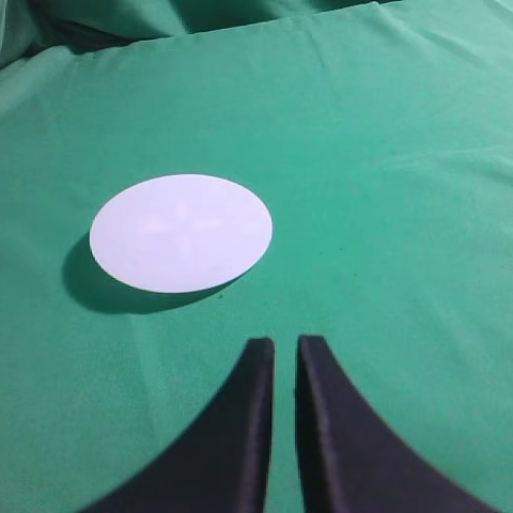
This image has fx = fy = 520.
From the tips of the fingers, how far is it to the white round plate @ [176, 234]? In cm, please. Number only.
23.8
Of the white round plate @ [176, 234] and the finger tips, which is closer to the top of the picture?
the white round plate @ [176, 234]
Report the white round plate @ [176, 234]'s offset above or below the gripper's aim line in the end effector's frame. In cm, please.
down by 4.9
